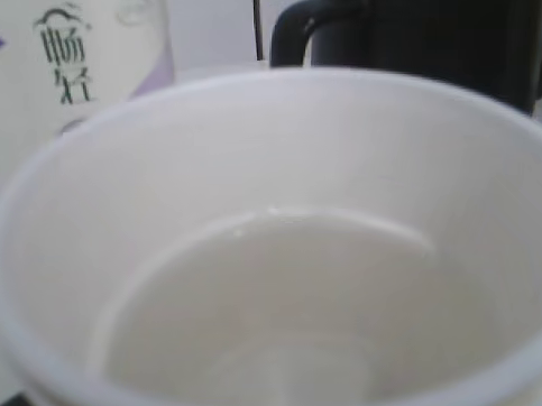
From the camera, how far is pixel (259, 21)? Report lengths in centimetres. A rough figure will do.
approx. 34 cm

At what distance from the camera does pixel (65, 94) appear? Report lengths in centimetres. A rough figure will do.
approx. 14 cm

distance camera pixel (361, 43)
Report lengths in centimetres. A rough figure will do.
approx. 18 cm

